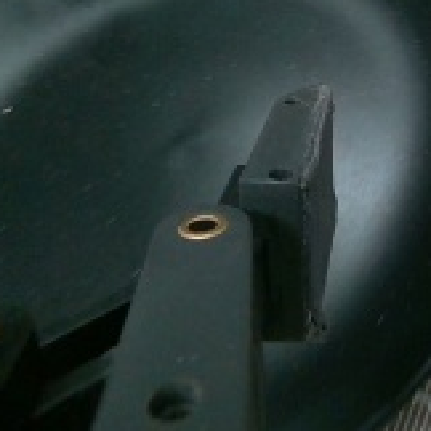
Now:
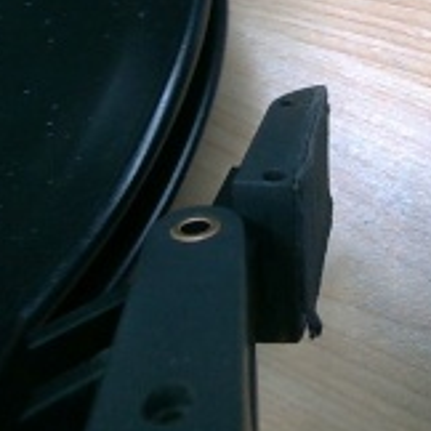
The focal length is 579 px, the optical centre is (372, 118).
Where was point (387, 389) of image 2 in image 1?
out of view
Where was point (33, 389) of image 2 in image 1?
on the gripper
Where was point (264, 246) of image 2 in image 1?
on the gripper
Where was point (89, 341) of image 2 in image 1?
on the gripper
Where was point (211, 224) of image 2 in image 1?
on the gripper
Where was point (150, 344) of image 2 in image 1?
on the gripper
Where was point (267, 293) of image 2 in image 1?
on the gripper
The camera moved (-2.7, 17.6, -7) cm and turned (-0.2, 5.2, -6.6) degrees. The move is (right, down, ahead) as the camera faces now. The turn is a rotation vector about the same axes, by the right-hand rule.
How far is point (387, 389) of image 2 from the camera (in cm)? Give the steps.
Match in image 1: out of view, so can't triangulate
Depth by eye ≈ 10.4 cm
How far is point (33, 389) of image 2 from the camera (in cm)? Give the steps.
Match in image 1: it moves with the camera, so can't triangulate
Depth by eye ≈ 5.9 cm
